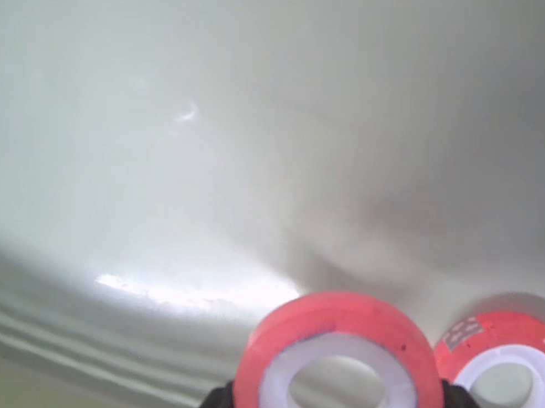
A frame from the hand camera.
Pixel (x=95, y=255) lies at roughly 0.135 m from the camera.
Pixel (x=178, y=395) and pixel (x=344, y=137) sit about 0.109 m from each other.
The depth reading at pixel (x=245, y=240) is 0.128 m.
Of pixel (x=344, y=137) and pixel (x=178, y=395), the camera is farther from pixel (x=178, y=395).
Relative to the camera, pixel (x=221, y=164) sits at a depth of 0.122 m.
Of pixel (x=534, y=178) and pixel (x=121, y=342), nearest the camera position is pixel (x=534, y=178).
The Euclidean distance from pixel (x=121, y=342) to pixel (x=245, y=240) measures 0.059 m.
